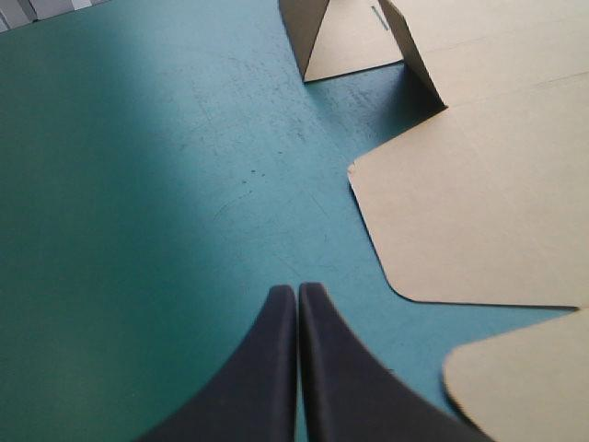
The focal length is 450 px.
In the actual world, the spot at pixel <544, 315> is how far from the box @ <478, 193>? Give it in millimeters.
98
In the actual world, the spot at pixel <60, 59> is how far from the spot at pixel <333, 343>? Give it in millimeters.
586
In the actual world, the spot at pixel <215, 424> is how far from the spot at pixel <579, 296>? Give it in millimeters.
281
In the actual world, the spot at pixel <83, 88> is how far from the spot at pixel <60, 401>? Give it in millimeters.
349
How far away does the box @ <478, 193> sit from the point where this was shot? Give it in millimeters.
335
